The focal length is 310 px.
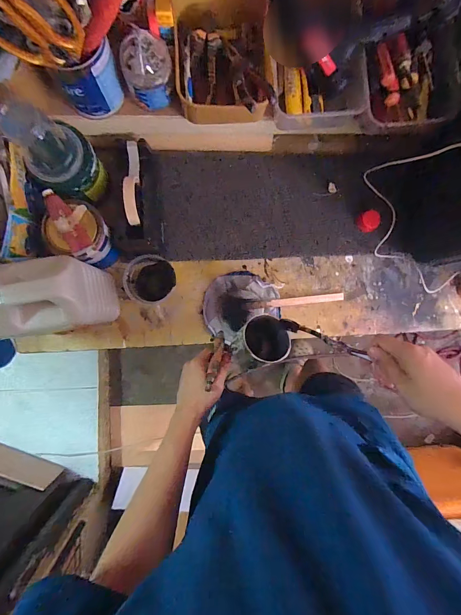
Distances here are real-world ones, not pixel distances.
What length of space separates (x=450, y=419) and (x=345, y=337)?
1.186 ft

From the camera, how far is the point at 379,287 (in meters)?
0.699

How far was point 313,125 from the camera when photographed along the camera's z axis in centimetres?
54.9

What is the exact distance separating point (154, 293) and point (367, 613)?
55.8 centimetres

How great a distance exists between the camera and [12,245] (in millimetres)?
513

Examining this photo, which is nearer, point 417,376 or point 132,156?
point 417,376

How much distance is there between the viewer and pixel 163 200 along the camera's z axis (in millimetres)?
648

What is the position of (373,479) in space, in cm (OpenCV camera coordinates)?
(16.0, 19.3, 35.2)

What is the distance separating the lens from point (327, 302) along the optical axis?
2.297 feet

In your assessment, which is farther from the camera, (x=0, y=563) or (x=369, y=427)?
(x=0, y=563)

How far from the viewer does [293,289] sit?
689 millimetres

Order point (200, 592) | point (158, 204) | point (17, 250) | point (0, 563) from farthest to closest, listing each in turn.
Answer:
point (0, 563), point (158, 204), point (17, 250), point (200, 592)

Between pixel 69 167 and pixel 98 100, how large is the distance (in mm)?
120

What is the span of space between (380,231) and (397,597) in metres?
0.626

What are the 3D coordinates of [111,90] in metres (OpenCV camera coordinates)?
(-0.188, -0.341, 0.494)

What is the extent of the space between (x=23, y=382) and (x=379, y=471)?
135.5 centimetres

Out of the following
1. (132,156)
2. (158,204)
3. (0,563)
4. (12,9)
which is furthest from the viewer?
(0,563)

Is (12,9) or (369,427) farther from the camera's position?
(369,427)

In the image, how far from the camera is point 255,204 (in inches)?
26.39

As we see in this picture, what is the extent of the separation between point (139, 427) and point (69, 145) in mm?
1151

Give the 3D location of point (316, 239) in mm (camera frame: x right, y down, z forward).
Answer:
(189, -149, 689)

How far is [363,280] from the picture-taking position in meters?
0.700

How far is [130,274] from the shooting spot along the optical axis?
581mm
